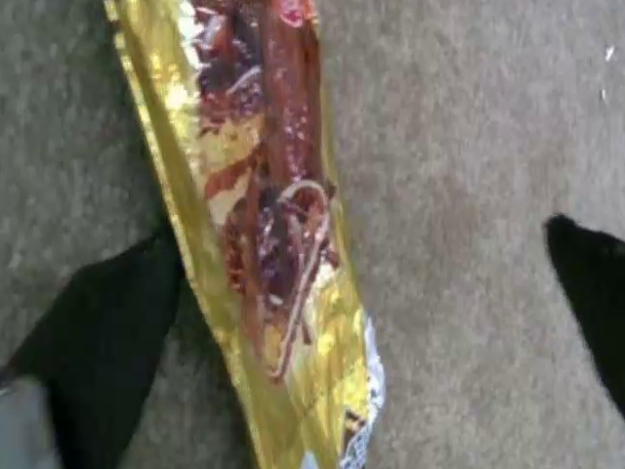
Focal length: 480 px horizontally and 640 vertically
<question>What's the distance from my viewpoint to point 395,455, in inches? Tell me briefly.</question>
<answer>The camera is separated from point 395,455 by 7.1 inches.</answer>
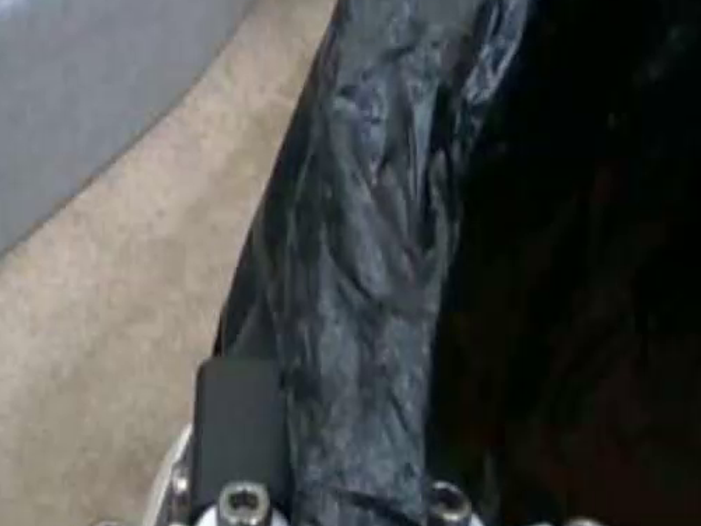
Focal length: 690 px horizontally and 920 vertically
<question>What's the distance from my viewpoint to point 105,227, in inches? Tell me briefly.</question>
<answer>The camera is separated from point 105,227 by 24.5 inches.</answer>
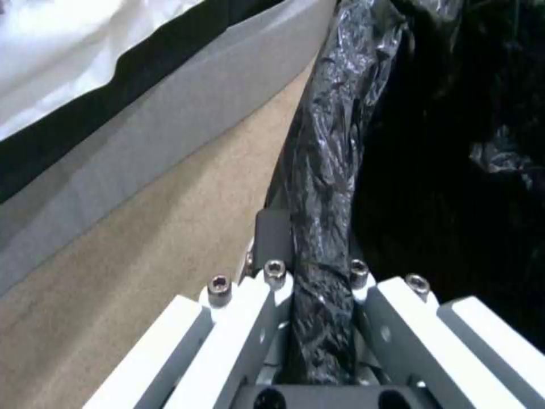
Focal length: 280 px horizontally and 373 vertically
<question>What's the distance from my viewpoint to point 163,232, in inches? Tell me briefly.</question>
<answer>The camera is separated from point 163,232 by 21.6 inches.</answer>
